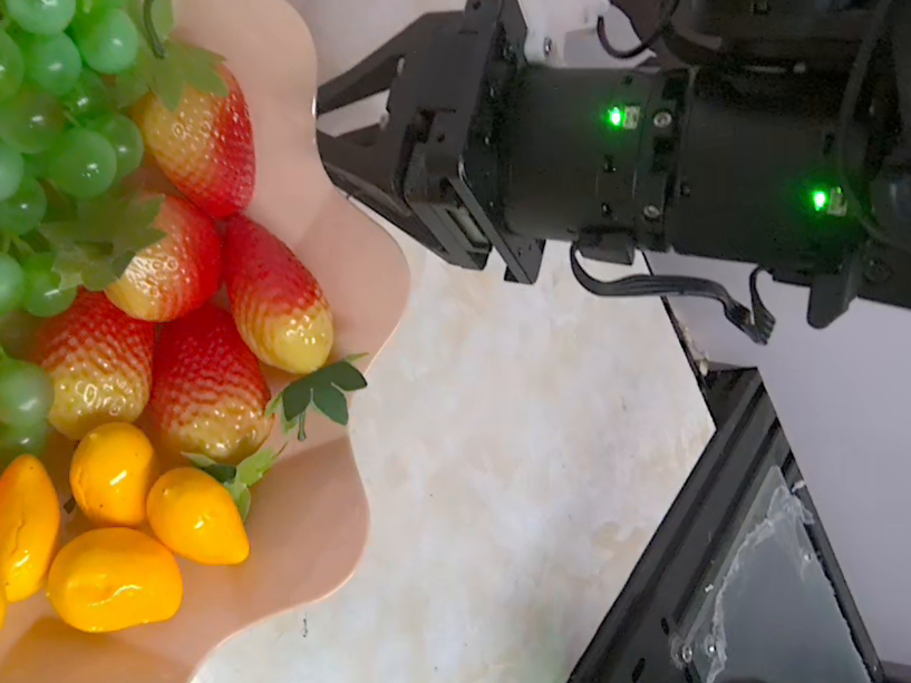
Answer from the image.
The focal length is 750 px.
Query: How far away from the viewer does the strawberries at column 196, row 373 sit in m?
Result: 0.253 m
Query: How broad is the strawberries at column 196, row 373 in m?
Result: 0.041 m
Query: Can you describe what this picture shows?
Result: A black robot arm with a gripper reaches toward the edge of a wavy-rimmed dish holding what look like artificial fruits, including strawberries and green grapes.
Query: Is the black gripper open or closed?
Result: Slightly open
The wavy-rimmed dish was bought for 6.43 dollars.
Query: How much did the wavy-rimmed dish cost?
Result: 6.43 dollars
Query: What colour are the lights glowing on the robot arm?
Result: The lights on the robot arm are green.
